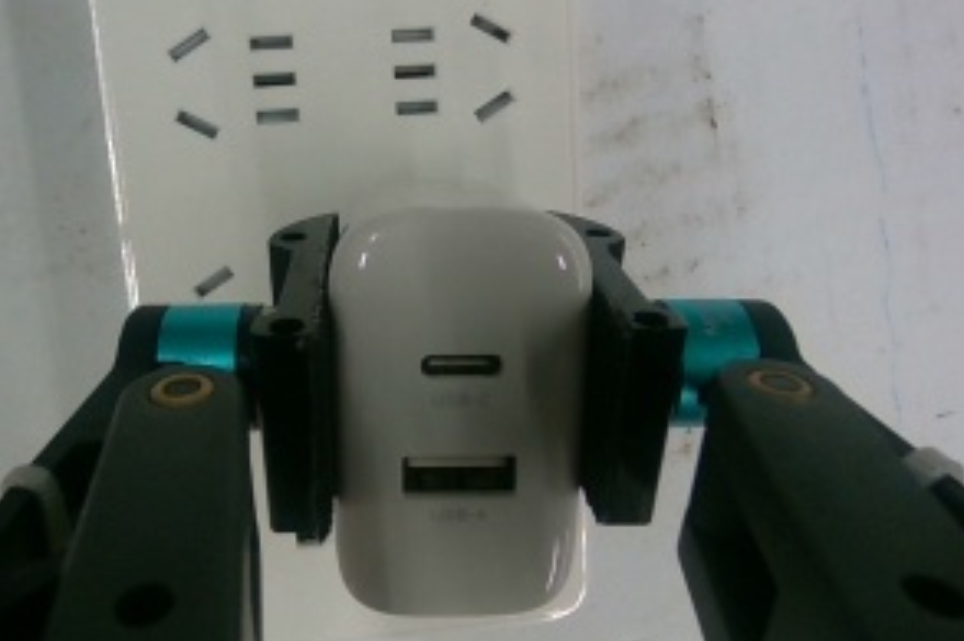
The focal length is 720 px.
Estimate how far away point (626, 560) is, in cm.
18.0
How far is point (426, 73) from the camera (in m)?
0.128
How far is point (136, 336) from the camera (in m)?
0.090
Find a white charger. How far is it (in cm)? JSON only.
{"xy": [462, 274], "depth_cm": 9.1}
